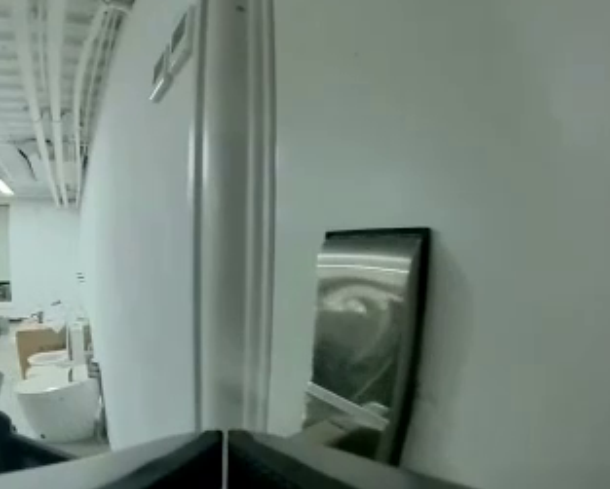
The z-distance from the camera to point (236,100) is 28 centimetres.
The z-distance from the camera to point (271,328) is 25 centimetres.
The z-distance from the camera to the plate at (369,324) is 17 centimetres.
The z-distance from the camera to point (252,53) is 28 centimetres.
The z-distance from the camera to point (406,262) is 16 centimetres.
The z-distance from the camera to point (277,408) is 24 centimetres.
